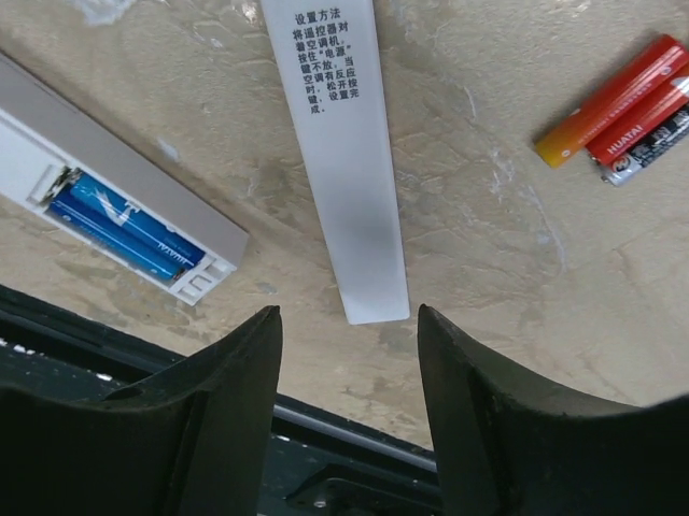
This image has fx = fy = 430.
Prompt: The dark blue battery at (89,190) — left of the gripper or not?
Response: Yes.

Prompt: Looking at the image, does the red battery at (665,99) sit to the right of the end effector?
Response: Yes.

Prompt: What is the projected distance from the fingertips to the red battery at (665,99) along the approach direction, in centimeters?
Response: 3

